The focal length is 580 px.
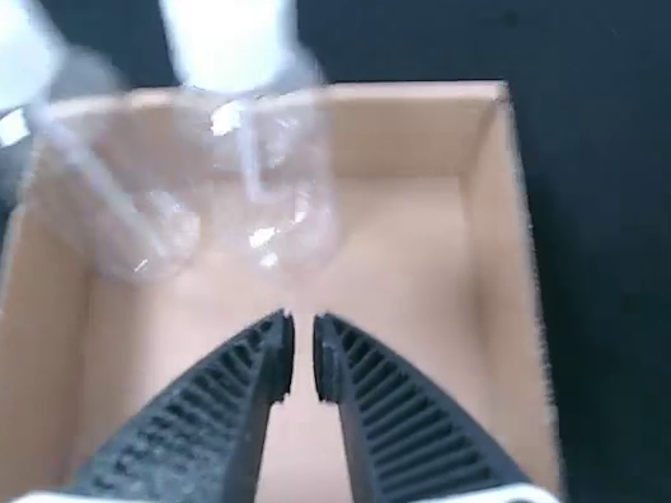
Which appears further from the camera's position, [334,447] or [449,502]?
[334,447]

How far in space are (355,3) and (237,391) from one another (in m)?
0.215

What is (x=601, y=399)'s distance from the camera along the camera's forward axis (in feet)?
0.662

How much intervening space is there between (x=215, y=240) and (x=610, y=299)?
153 millimetres

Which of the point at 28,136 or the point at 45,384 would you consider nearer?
the point at 28,136

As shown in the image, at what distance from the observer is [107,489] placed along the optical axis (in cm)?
8.1

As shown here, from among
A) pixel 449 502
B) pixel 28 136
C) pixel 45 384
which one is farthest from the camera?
pixel 45 384

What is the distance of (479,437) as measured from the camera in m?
0.092

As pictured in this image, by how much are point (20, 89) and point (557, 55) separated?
0.693 feet

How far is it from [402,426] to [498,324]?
0.379 ft

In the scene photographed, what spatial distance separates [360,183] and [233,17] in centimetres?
12.6

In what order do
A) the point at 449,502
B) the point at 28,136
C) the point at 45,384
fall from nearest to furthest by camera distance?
1. the point at 449,502
2. the point at 28,136
3. the point at 45,384

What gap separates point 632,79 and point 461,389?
0.150 meters

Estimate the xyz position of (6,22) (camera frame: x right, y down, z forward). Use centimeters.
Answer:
(-6.8, -4.7, 12.1)

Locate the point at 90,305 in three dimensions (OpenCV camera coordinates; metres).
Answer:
(-0.093, 0.021, 0.224)

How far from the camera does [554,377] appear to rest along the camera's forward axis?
0.206m

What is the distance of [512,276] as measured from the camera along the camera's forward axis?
0.188m

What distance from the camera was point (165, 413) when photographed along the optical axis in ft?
0.315

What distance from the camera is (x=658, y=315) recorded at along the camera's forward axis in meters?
0.209

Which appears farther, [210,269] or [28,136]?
[210,269]

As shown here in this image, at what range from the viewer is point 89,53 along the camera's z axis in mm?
263

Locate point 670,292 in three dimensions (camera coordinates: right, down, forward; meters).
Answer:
(0.124, 0.015, 0.212)

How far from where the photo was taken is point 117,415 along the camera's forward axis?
0.212m
